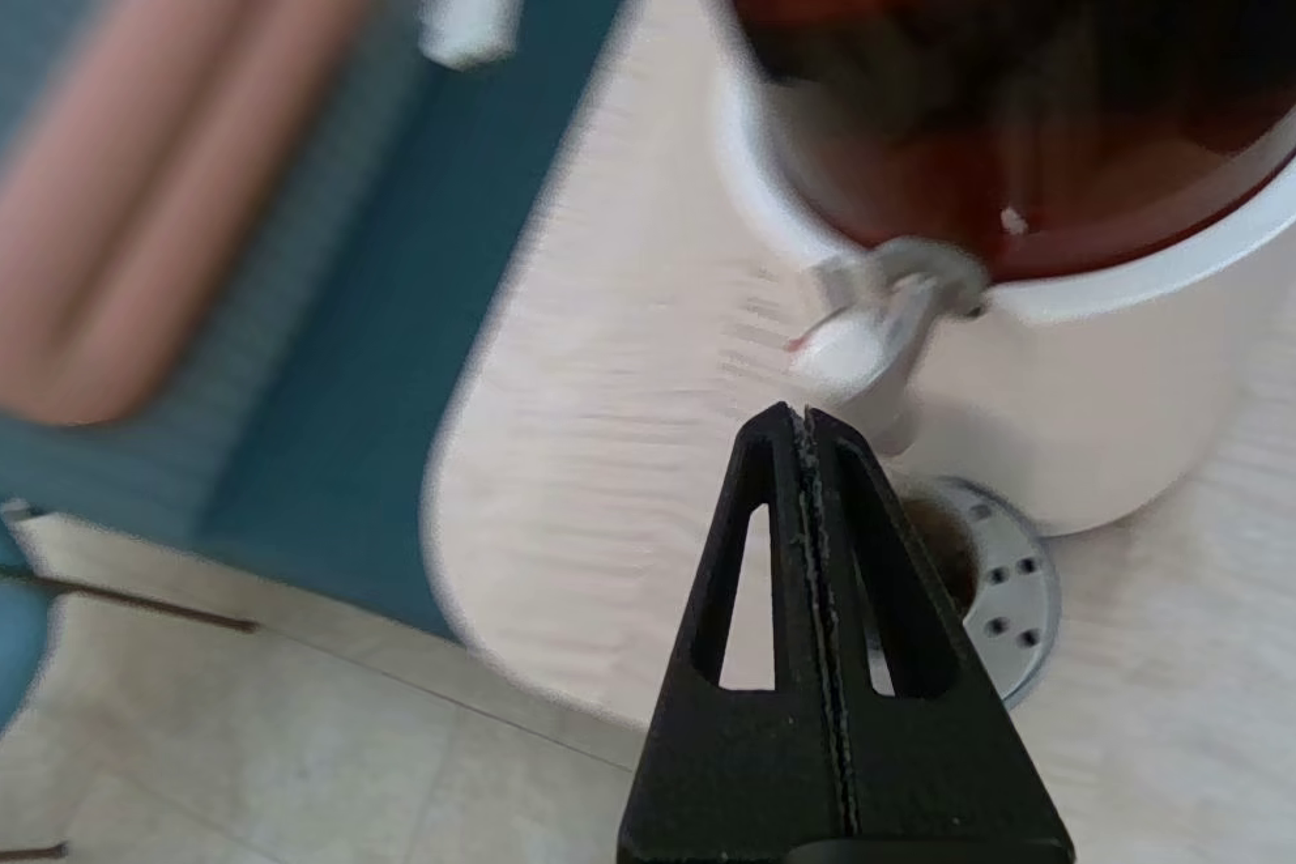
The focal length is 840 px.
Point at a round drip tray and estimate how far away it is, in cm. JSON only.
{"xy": [980, 540], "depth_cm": 40.2}
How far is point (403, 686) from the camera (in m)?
1.451
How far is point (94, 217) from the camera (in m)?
0.890
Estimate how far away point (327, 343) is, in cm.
113.5
